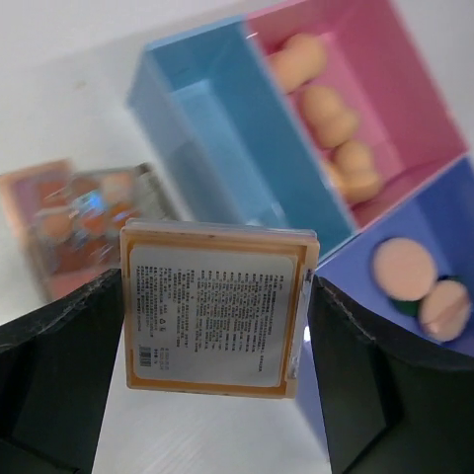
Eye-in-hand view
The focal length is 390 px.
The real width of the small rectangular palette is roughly sixty-six millimetres.
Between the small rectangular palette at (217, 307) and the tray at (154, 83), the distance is one hundred fifty-eight millimetres.
